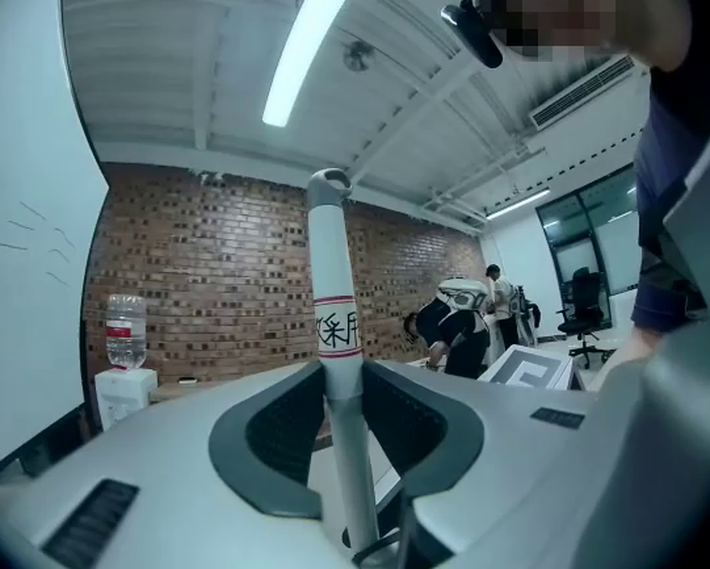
What's the difference between how far point <302, 195> is and how far point <255, 322> is from the camera? -> 0.40m
What's the difference between how far point <408, 343> is and how far point <223, 150> is from the camera? -> 0.87m
What's the difference between how far point <357, 151> is and how far point <229, 337> is from the camera? -> 0.63m
